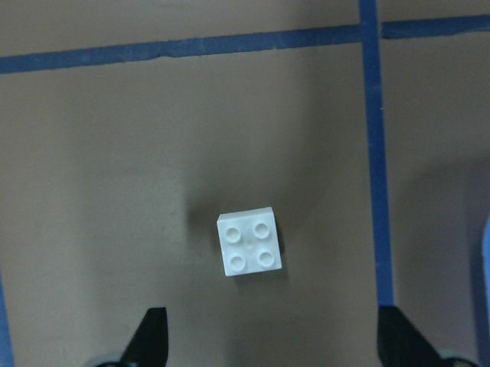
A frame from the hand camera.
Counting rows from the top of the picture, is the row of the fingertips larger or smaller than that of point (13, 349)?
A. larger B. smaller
B
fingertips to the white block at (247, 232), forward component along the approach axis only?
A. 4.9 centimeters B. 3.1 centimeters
B
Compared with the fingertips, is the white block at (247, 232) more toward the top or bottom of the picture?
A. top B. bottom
A
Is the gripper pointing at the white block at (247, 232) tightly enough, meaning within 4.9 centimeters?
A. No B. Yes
B
